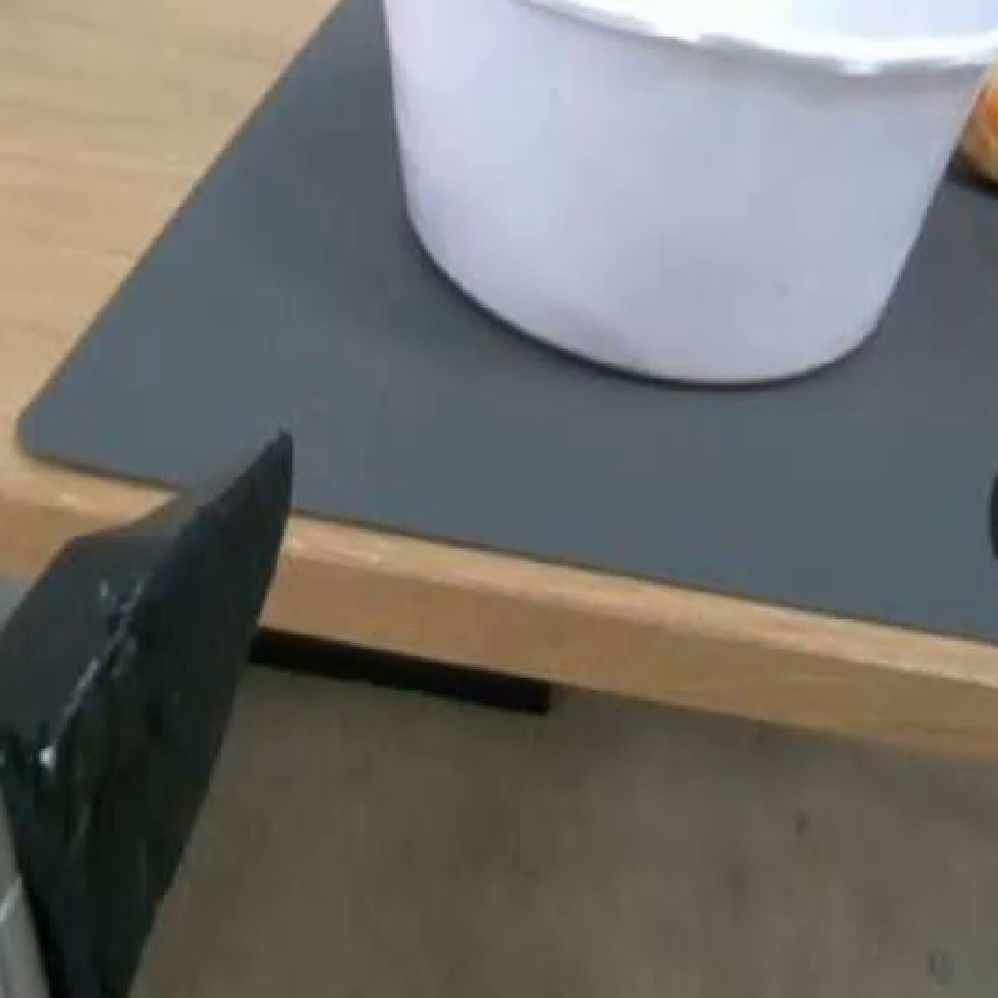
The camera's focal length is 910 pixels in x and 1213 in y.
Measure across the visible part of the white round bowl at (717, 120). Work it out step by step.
Real span ≈ 16.8 cm
Edge pixels: (390, 42), (941, 174)
Apparent span = √((941 − 390)² + (174 − 42)²) = 567 px
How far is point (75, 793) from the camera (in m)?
0.079
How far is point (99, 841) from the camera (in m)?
0.083
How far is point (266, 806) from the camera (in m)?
1.083
